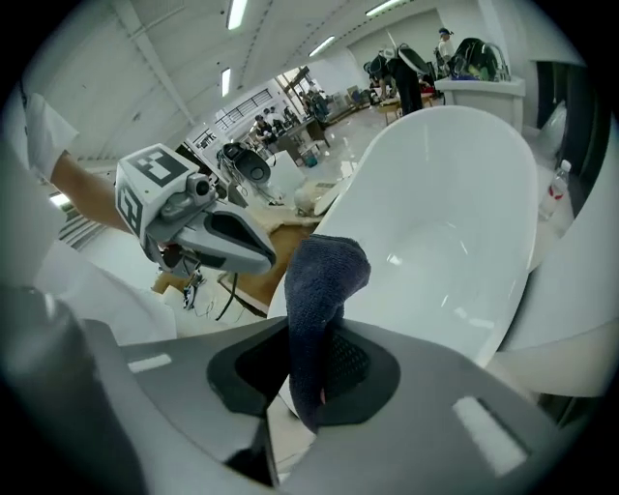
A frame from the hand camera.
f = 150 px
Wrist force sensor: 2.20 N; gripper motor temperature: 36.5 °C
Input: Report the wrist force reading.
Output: The wrist force sensor reads 2.20 N.
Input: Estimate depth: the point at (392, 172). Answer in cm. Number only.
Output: 64.6
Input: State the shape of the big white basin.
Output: elongated oval, like a bathtub
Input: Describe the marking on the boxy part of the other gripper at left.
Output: black-and-white square marker patterns
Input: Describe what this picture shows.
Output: A gripper holds a dark blue cloth beside a white bathtub-like basin, with a second gripper at left and people working in a large room behind.
